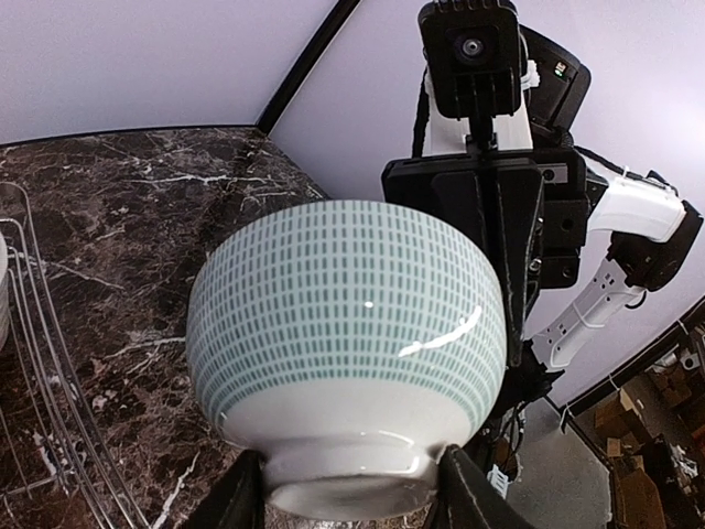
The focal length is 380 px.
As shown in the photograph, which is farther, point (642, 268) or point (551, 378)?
point (551, 378)

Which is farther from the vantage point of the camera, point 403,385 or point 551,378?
point 551,378

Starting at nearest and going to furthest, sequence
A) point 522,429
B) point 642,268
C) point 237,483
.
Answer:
point 237,483 → point 642,268 → point 522,429

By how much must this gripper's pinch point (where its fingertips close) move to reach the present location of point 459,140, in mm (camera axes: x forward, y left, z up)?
(75, -53, 113)

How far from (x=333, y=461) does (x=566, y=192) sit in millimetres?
159

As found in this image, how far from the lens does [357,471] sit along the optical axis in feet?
0.241

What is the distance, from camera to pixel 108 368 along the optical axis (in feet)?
0.951

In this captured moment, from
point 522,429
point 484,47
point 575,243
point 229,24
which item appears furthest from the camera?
point 522,429

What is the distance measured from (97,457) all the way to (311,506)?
0.256 m

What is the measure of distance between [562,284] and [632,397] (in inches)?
153.92

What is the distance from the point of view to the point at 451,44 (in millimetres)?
115

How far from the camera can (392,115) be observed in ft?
2.508

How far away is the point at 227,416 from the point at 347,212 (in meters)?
0.059

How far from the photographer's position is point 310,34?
0.741 metres

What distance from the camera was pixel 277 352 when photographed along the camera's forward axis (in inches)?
3.19

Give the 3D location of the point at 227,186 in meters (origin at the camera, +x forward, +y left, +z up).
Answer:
(0.595, 0.191, 0.130)

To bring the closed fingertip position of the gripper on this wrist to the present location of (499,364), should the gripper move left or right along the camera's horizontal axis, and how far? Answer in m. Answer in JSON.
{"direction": "right", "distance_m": 0.041}

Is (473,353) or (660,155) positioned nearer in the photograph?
(473,353)

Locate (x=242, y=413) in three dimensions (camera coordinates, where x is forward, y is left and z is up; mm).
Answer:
(84, 24, -36)

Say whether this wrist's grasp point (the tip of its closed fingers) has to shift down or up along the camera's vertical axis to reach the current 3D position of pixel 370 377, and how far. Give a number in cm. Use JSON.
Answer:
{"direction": "up", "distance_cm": 3.0}

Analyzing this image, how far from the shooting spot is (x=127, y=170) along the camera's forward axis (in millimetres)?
473

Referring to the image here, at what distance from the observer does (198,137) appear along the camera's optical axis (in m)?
0.646

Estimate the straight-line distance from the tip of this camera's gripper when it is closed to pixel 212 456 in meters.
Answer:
0.265

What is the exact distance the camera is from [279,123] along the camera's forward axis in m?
0.897

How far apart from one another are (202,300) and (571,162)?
16.8 cm

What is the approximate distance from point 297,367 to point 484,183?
114 millimetres

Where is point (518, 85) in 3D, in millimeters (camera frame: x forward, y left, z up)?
(121, -66, 68)
